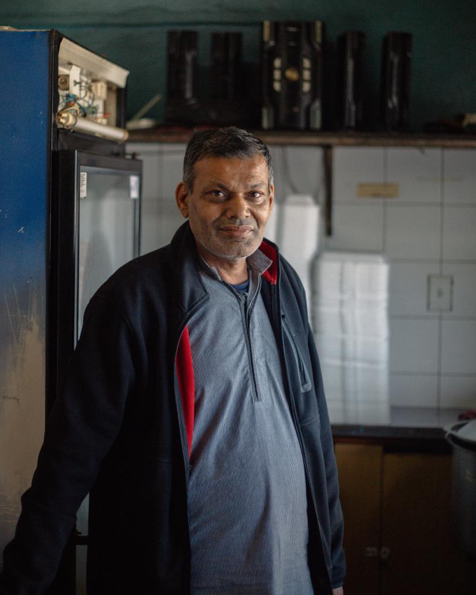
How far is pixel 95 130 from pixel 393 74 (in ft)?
4.69

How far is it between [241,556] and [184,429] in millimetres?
277

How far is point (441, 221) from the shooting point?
3191 mm

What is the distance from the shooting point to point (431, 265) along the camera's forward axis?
10.5 ft

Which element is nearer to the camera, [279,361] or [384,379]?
[279,361]

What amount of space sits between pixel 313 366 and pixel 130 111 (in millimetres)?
1922

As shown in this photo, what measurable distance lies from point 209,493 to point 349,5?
94.0 inches

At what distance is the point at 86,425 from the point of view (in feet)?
4.67

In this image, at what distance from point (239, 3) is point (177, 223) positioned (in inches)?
37.4

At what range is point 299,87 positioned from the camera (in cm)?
295

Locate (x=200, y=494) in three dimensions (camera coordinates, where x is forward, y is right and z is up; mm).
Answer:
(1476, -72, -376)

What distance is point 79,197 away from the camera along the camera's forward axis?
1727 mm

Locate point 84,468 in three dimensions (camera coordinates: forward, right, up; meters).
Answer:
(1.43, -0.28, -0.32)

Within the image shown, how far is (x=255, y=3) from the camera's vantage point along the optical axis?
3.22m

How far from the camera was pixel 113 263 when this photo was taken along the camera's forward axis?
7.10 ft

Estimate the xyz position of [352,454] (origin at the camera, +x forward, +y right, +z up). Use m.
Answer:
(2.75, 0.40, -0.56)

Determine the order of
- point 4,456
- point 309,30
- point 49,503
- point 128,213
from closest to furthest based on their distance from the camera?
point 49,503, point 4,456, point 128,213, point 309,30

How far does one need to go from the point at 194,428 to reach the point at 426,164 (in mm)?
2046

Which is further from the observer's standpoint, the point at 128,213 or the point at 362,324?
the point at 362,324

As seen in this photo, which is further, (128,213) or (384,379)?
(384,379)

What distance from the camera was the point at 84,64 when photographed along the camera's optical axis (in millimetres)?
1895

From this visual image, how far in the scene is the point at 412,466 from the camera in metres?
2.75

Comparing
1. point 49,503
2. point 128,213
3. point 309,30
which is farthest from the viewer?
point 309,30
